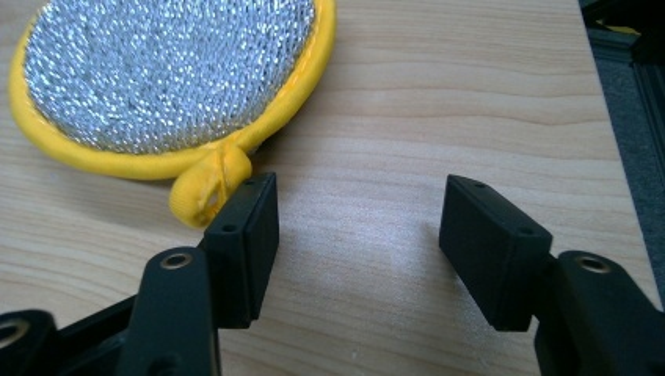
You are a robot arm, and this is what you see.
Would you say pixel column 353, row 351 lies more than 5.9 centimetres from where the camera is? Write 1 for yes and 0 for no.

1

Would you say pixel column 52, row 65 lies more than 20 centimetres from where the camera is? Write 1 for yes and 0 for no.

0

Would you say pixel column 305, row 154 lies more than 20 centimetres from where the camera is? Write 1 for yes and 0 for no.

0

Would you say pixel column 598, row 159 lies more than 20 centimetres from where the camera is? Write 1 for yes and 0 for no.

0

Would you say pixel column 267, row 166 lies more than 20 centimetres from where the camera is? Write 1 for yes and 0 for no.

0

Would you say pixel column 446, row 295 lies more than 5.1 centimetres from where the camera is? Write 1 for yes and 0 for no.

1

